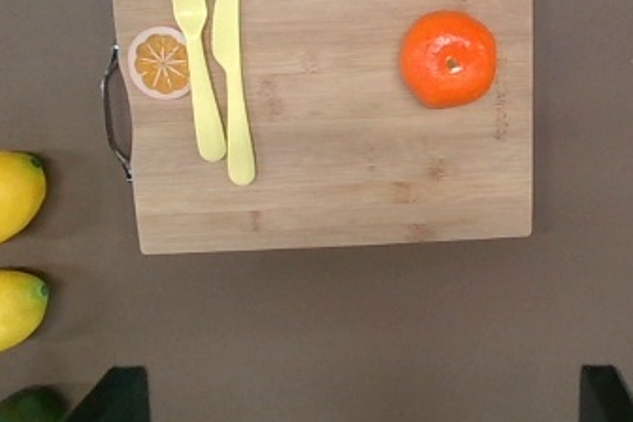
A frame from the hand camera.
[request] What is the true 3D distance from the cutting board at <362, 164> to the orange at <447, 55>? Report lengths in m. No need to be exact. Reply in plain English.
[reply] The distance from the cutting board at <362, 164> to the orange at <447, 55> is 0.13 m.
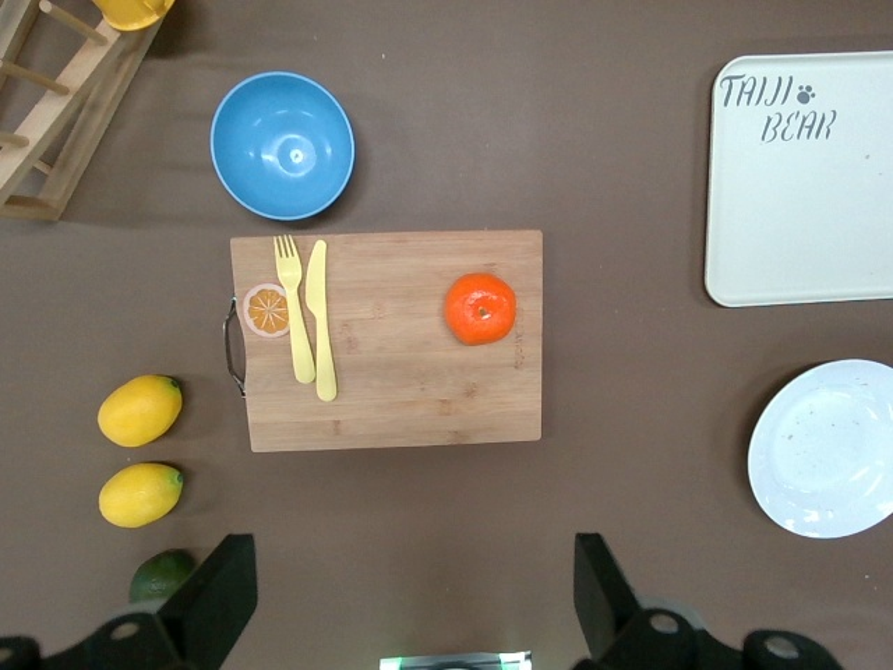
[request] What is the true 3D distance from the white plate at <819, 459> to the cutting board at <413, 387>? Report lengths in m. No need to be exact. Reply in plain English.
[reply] The distance from the white plate at <819, 459> to the cutting board at <413, 387> is 0.51 m.
